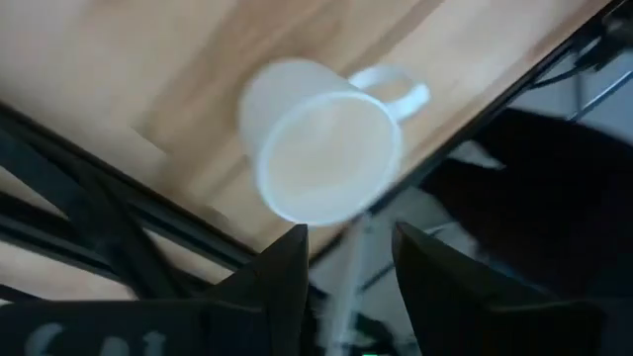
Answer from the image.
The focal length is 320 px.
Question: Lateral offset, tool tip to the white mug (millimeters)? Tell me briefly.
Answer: Maybe 9mm left.

